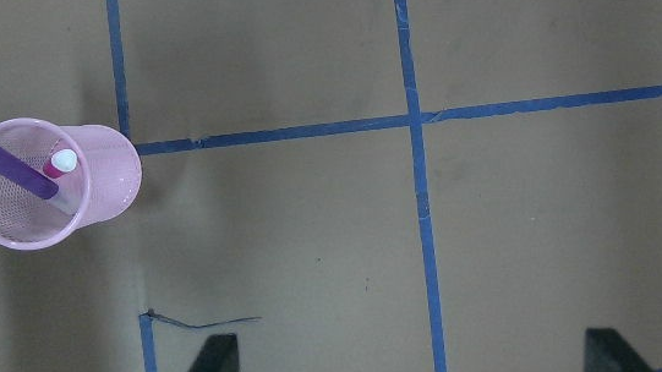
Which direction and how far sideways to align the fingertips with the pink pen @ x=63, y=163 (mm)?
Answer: 210 mm left
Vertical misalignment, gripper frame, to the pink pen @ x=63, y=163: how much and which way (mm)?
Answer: 19 mm up
